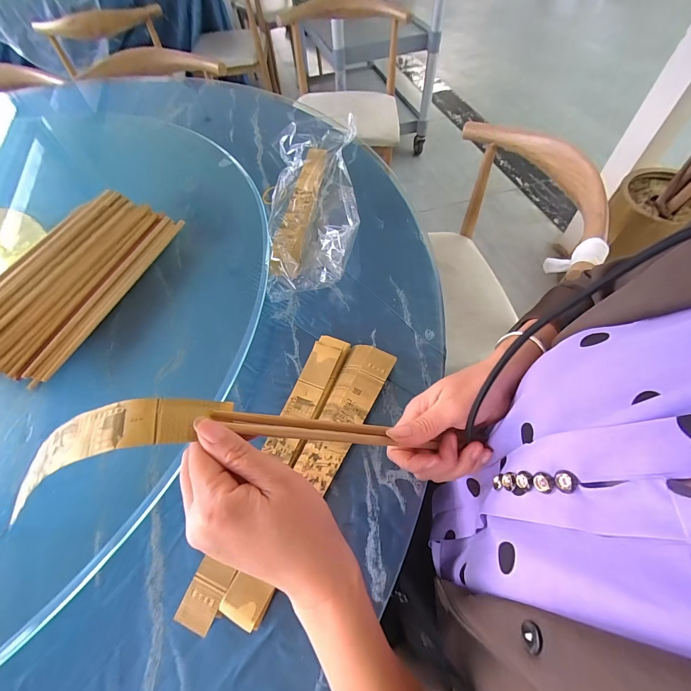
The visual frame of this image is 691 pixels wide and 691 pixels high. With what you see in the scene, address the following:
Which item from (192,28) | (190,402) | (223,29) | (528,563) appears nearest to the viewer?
(528,563)

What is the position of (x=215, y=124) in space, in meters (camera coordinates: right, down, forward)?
(-0.261, -0.445, 0.678)

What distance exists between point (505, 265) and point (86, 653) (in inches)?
62.38

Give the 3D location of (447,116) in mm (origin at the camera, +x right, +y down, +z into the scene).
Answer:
(681, -1525, 2241)

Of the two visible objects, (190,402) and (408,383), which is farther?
(408,383)

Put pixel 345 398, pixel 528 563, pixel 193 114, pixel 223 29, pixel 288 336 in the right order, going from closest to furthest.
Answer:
pixel 528 563
pixel 345 398
pixel 288 336
pixel 193 114
pixel 223 29

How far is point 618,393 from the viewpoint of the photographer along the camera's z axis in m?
0.19

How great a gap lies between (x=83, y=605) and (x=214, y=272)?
1.242 feet

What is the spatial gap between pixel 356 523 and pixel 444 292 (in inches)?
25.51

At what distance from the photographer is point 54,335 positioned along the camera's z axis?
38.3 centimetres

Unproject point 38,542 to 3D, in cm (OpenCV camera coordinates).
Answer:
(-26.7, 17.1, 29.2)

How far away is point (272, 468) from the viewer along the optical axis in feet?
0.67

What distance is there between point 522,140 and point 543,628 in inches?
32.56

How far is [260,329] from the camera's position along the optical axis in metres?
0.42

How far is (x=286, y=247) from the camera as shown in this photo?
45.4 cm

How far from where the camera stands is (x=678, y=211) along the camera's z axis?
1.06 metres

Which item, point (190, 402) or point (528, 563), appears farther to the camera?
point (190, 402)

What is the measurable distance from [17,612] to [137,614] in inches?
3.44

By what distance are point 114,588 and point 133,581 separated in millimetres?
15

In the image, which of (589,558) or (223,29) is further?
(223,29)

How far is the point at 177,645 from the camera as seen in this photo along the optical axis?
0.869 ft

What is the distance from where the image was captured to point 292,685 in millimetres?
252

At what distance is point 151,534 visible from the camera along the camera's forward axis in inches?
12.15
